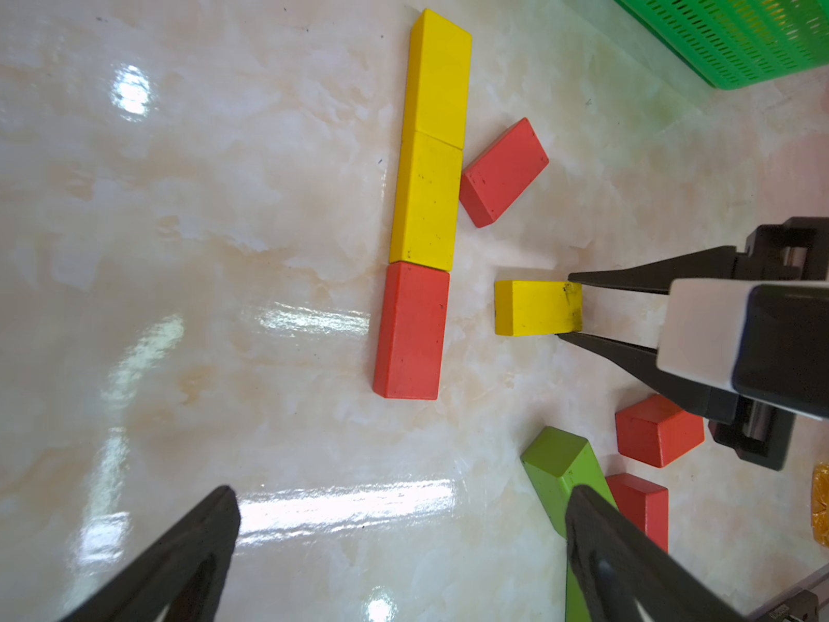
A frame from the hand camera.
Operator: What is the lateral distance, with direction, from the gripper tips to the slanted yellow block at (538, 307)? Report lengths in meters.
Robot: 0.076 m right
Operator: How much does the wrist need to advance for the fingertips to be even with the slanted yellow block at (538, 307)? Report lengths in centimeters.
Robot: 11.5 cm
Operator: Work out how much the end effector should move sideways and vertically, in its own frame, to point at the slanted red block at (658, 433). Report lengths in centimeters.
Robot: 16.7 cm right, 8.6 cm down
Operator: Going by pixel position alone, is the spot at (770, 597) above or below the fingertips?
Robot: below
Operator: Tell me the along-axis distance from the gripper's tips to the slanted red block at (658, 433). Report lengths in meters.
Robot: 0.107 m
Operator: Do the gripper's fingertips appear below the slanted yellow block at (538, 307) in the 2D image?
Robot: yes
